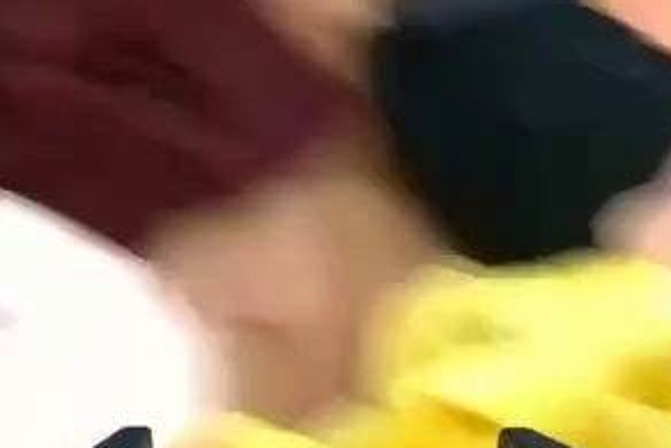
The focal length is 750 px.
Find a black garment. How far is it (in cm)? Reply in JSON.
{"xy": [536, 99], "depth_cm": 25.4}
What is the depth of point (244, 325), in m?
0.27
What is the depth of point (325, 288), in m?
0.29
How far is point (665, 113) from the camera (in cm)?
27.1
